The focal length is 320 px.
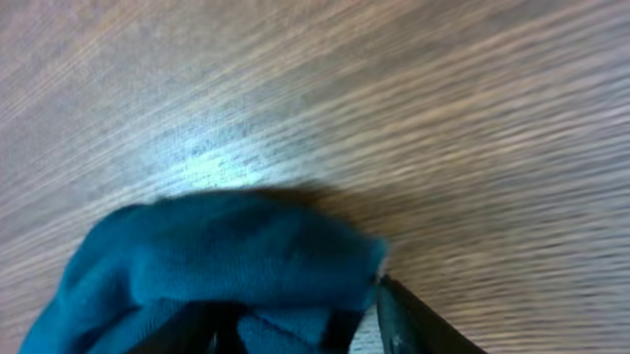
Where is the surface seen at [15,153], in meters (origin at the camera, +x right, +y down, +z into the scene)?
(-0.151, -0.011, 0.160)

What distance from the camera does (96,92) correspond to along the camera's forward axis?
13.3 centimetres

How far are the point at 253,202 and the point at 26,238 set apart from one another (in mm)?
149

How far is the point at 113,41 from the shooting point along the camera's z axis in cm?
12.6

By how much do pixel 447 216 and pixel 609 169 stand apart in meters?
0.04

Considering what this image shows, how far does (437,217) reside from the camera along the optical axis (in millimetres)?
90

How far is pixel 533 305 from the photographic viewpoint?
0.277ft

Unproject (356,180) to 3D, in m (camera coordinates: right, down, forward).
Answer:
(0.014, 0.001, 0.097)

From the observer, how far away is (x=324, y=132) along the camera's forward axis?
0.325 feet

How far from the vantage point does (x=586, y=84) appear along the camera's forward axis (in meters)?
0.07

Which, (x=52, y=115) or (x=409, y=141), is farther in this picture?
(x=52, y=115)

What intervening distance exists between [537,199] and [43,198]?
0.674 ft

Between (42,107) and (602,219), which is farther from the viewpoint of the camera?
(42,107)

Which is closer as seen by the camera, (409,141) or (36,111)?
(409,141)

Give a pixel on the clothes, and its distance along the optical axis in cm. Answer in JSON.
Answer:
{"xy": [225, 257], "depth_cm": 8.4}

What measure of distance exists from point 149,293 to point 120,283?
1.6 centimetres

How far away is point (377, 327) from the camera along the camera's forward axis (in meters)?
0.10

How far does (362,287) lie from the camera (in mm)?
88
